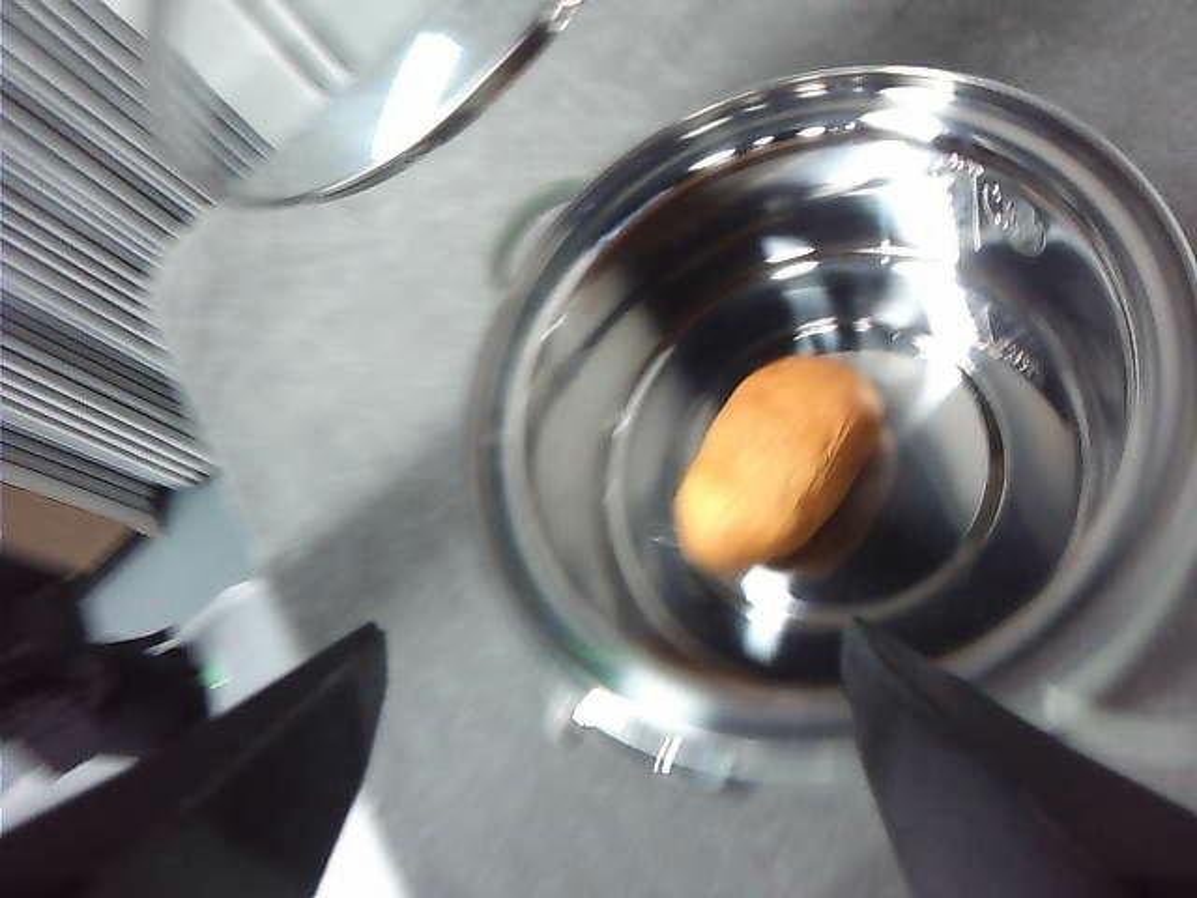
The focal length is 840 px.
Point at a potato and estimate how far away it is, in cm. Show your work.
Pixel: (782, 453)
Endpoints: (709, 569), (840, 361)
Apparent span = sqrt((840 - 709)**2 + (569 - 361)**2) = 246 px
Physical span ~ 9.0 cm
Depth = focal length * physical span / apparent span = 840 * 9.0 / 246 = 30.7 cm
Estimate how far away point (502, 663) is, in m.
0.43
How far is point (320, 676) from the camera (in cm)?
10.6
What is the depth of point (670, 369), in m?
0.39
